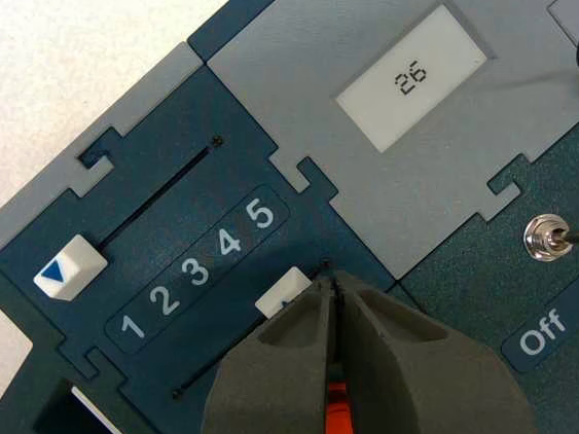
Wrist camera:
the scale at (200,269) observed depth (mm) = 155
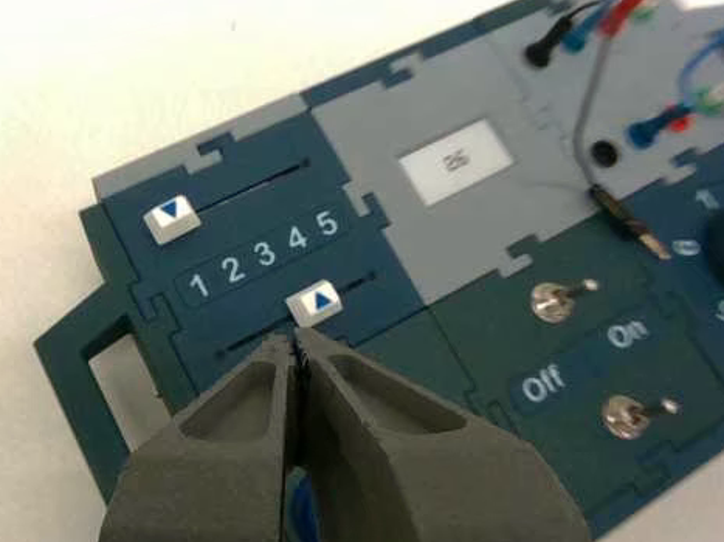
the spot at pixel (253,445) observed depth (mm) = 86
